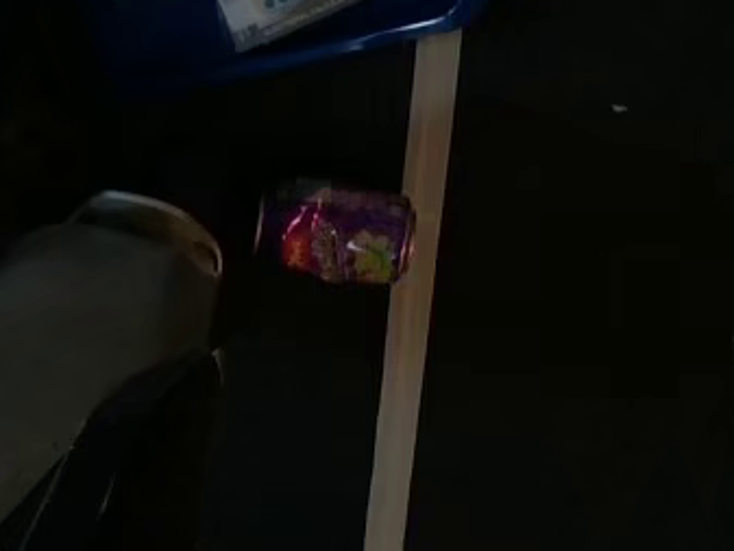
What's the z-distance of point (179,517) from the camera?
About 9.8 cm from the camera.

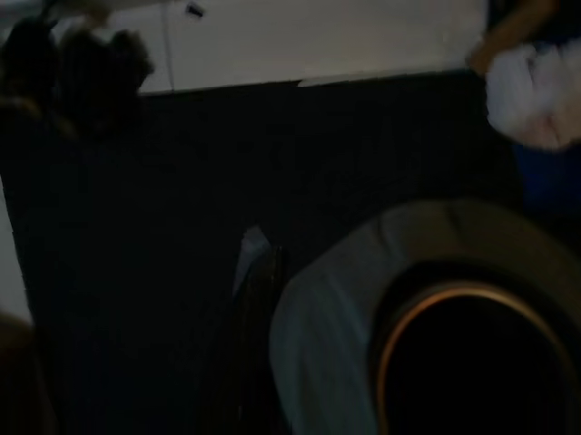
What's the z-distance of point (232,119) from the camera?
About 59.2 cm from the camera.

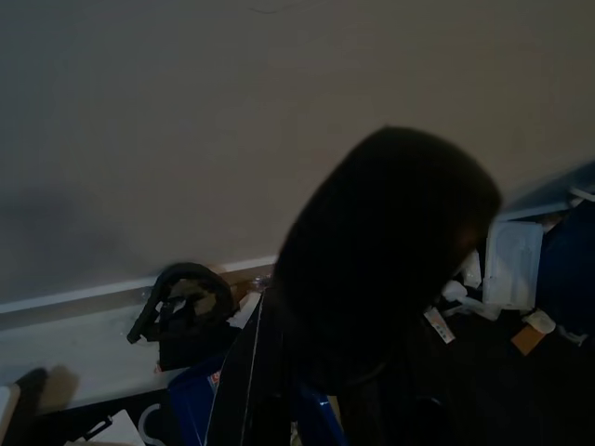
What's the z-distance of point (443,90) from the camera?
About 38.9 cm from the camera.

